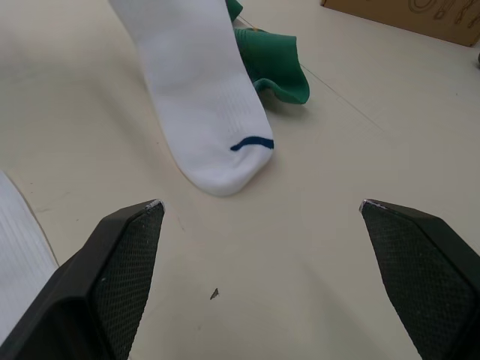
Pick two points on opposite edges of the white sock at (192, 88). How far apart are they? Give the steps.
Physical size ~ 7.7 cm
Edges: (154, 104), (243, 67)
Size in the image = sqrt((243 - 154)**2 + (104 - 67)**2) = 96 px
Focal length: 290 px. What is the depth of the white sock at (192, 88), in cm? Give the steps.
Distance from the camera = focal length * physical size / size in the image = 290 * 7.7 / 96 = 23.3 cm
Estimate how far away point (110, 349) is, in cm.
6.1
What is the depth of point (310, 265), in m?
0.176
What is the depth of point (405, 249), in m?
0.077
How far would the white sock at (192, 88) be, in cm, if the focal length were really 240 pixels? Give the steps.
Distance from the camera = focal length * physical size / size in the image = 240 * 7.7 / 96 = 19.2 cm
